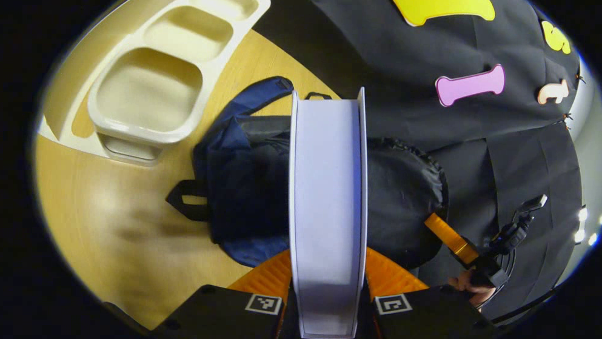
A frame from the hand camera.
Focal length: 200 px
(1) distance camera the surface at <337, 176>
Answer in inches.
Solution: 3.7
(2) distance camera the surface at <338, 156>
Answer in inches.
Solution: 3.7
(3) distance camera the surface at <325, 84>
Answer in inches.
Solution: 23.9
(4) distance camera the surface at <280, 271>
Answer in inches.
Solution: 4.0
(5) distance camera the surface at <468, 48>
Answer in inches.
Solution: 10.0
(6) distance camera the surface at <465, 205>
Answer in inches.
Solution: 26.1
